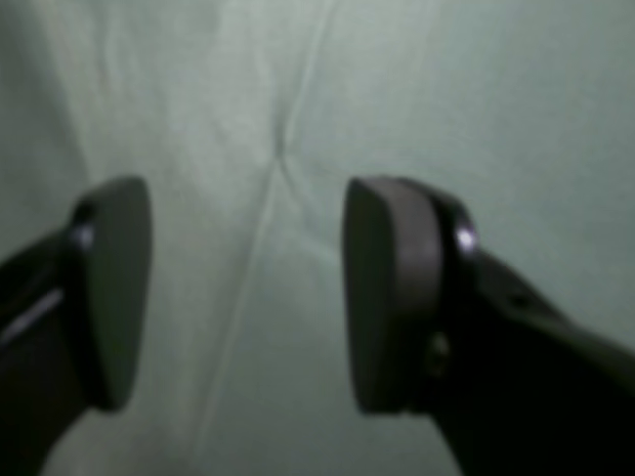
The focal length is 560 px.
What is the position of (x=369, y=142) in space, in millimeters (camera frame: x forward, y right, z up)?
(258, 22, 43)

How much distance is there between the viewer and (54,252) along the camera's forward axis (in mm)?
85

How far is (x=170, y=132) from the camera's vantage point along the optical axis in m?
0.24

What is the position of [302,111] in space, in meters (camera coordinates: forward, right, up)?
(0.253, -0.007, 0.057)

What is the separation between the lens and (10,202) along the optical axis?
21.8 centimetres

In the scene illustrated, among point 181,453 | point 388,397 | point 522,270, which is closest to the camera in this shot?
point 388,397

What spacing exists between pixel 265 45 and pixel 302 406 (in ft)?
0.53

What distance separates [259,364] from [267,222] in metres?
0.06

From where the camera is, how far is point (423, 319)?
0.288 feet

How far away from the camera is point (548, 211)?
275mm

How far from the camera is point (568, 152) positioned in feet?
0.93

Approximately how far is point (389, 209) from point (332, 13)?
20.0 centimetres

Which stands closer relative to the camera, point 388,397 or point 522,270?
point 388,397

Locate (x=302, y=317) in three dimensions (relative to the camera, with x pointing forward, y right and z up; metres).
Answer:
(0.235, -0.007, -0.034)

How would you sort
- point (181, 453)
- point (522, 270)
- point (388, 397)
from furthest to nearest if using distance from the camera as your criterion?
point (522, 270) > point (181, 453) > point (388, 397)

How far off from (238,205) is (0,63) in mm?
119

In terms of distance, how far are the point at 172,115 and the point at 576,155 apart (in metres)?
0.19

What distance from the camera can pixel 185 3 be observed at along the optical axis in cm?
25.0

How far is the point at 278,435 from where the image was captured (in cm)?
22.5

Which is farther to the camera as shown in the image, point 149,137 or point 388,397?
point 149,137

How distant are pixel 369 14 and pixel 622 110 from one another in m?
0.14

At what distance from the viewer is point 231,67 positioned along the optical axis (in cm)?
25.0
